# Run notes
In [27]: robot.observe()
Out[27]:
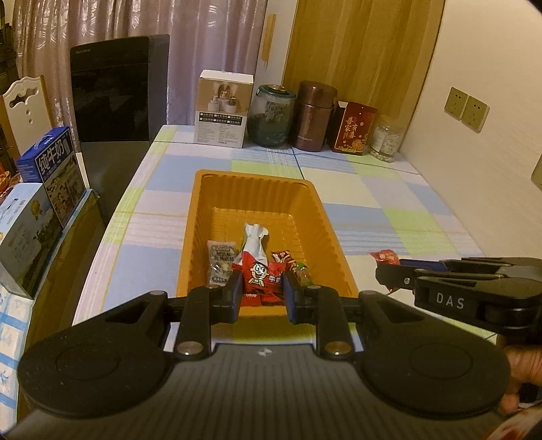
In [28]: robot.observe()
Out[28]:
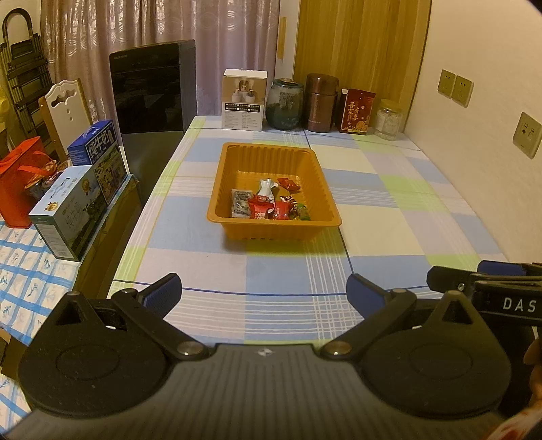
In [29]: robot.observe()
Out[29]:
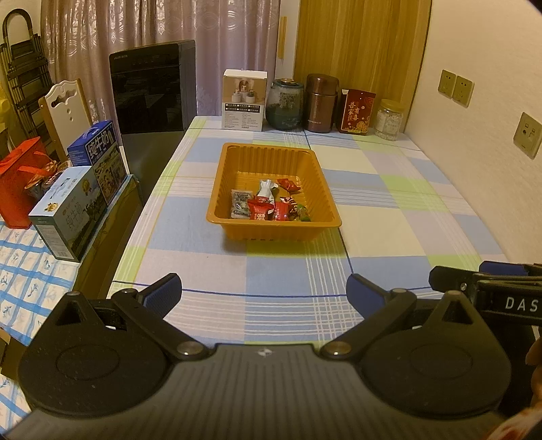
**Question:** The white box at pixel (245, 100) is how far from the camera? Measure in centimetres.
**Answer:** 72.4cm

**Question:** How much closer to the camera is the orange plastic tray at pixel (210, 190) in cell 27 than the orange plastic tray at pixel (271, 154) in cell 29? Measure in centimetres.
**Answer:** 14.3cm

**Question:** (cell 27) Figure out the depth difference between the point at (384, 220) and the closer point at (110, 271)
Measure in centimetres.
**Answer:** 20.7cm

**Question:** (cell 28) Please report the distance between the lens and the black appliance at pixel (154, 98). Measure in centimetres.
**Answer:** 87.8cm

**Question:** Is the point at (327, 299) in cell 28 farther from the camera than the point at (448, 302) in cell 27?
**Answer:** yes

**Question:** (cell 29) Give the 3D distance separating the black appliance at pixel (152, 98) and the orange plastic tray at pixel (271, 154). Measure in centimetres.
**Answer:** 64.0cm

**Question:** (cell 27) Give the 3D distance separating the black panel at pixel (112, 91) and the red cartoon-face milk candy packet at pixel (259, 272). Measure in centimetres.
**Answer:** 77.8cm

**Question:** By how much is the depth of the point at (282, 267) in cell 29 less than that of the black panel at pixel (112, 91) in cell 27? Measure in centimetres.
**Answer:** 26.7cm

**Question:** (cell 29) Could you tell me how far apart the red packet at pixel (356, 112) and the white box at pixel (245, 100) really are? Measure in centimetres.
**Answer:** 38.5cm

